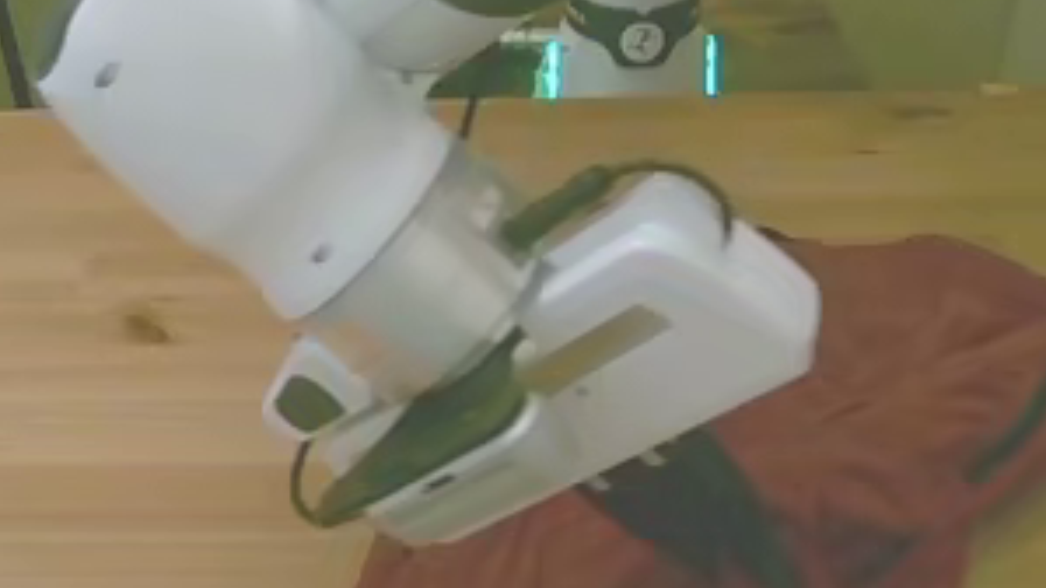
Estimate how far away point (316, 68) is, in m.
0.430
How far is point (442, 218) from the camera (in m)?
0.442
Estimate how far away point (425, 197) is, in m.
0.440
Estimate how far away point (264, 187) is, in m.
0.427
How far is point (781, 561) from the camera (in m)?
0.522
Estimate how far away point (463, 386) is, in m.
0.473
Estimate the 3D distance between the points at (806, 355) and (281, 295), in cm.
17.1
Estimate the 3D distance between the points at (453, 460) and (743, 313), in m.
0.141
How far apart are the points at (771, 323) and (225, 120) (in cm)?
18.0
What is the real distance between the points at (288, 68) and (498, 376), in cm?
12.7
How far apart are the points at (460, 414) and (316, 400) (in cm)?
5.3
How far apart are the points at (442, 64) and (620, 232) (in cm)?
9.6
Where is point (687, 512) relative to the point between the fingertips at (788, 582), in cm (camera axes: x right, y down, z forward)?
-4.4, -3.3, -2.6
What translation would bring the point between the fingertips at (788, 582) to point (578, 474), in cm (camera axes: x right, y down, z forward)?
-8.5, -4.8, -3.2
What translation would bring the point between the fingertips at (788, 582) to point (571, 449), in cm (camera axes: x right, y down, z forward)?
-8.8, -5.9, -4.1
